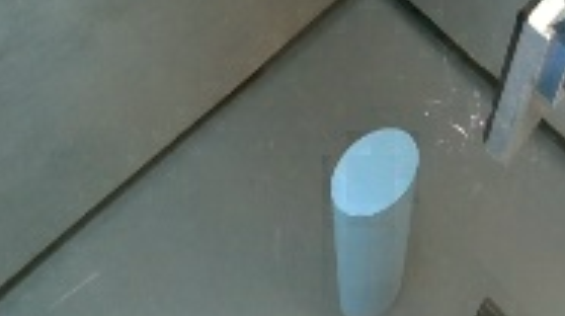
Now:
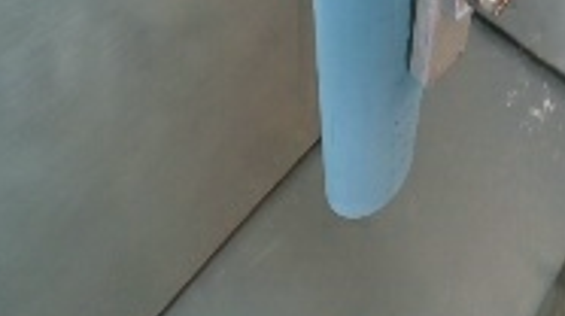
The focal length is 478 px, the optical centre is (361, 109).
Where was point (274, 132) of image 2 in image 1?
[106, 128]
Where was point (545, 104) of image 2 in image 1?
[472, 119]
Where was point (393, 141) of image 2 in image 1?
moved
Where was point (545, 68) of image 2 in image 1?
[480, 71]
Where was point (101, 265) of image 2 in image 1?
out of view
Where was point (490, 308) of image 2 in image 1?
out of view
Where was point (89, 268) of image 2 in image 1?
out of view
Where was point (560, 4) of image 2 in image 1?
out of view
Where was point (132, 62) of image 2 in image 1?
out of view
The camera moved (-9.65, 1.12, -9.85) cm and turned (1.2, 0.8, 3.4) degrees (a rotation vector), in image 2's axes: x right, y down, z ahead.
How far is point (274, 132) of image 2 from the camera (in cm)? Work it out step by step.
In image 1: (106, 128)
Lens distortion: small, but non-square pixels can throw off triangulation
Depth ≈ 40.3 cm
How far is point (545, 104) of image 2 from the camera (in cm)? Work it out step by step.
In image 1: (472, 119)
Lens distortion: small
With the camera's turn undone = (472, 119) rotated by (-1.2, -0.8, -3.4) degrees = (466, 123)
Parallax in x = 466 − 545 = -79 px
Pixels from centre = 466 − 361 = 105 px
Depth = (focal length × move right − pixels from centre × move ahead) ÷ parallax = (478 × (-9.65) − 105 × (-9.85)) ÷ (-79) = (-4612.7 − (-1034.25)) ÷ (-79) = -3578.45 ÷ (-79) = 45.3 cm
